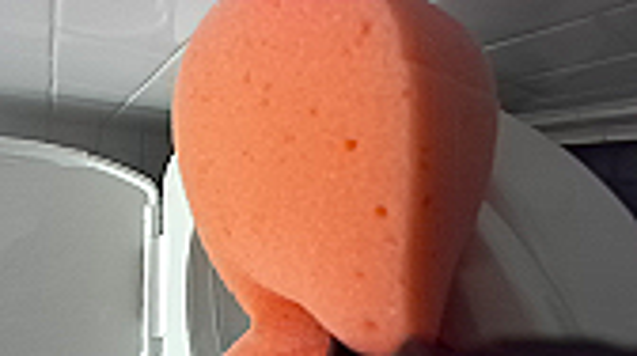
Quick one: depth of the spot at pixel 66,168 in centimetres?
Answer:
42.1 centimetres
How far does the spot at pixel 28,195 lie from the point of view of this shot in centimetres?
Answer:
40.3 centimetres
Who is nearer to the camera, the spot at pixel 498,28 or the spot at pixel 85,289?
Answer:
the spot at pixel 498,28
